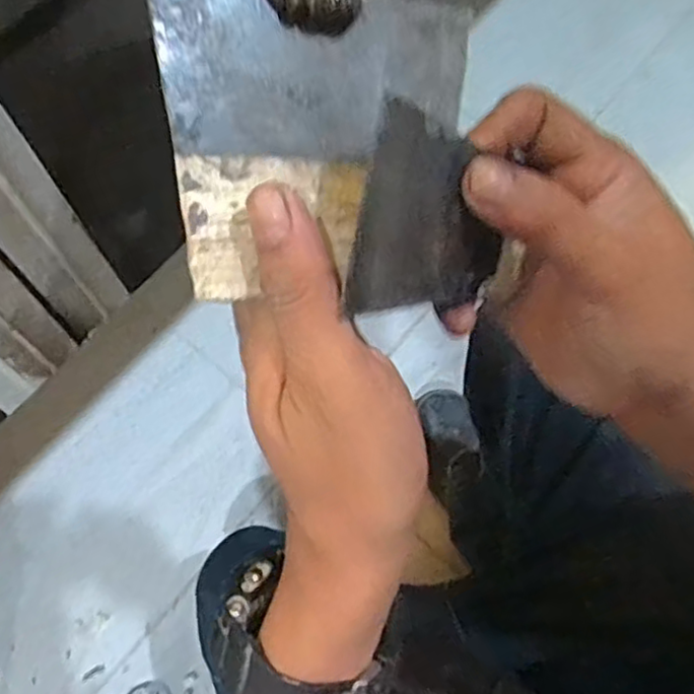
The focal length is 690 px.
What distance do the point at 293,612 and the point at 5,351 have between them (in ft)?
0.608

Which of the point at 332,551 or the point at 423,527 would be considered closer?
the point at 332,551

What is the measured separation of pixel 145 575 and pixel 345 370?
0.803 meters

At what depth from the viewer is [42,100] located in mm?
241

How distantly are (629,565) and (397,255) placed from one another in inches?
14.23

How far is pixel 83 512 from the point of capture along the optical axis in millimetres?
908

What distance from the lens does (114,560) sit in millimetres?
895

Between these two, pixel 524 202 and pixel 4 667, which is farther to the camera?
pixel 4 667

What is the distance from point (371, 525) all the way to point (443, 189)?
0.107m

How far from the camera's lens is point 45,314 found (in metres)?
0.318

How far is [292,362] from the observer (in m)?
0.198

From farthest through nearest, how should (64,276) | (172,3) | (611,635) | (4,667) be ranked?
(4,667) → (611,635) → (64,276) → (172,3)

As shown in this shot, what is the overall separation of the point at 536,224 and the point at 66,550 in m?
0.861

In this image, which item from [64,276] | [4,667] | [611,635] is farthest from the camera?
[4,667]

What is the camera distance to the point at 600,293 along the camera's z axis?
0.771ft

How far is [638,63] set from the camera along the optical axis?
1.337 meters

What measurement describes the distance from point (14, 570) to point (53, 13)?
866mm

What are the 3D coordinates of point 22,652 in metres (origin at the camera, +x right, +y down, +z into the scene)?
(-0.420, 0.390, 0.863)

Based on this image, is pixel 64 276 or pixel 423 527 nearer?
pixel 64 276

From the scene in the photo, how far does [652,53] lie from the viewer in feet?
4.305

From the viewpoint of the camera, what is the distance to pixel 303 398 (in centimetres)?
19.8

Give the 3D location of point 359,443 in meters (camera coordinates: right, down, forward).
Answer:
(0.002, 0.027, 0.199)

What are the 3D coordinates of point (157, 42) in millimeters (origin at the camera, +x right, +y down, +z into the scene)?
(-55, -88, 190)
